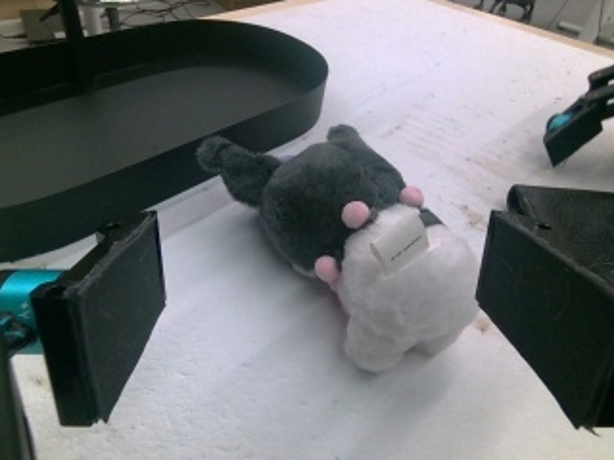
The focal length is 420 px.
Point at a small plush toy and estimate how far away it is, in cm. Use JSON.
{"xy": [354, 230], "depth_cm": 15.8}
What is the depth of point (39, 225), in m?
0.18
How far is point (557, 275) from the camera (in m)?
0.07
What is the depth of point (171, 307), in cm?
17.4
